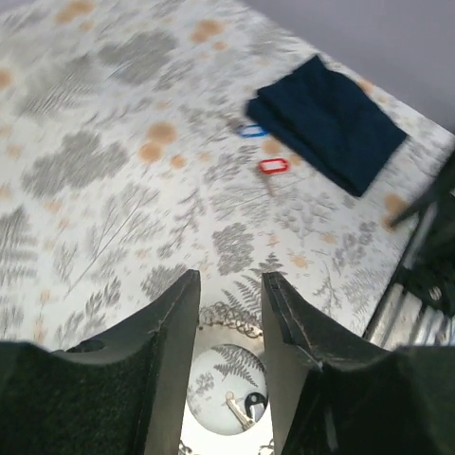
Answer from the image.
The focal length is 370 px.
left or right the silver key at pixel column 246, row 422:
Right
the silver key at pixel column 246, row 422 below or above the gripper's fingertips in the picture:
Below
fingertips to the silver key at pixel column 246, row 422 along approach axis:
0.2 in
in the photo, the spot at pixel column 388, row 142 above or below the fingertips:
Above
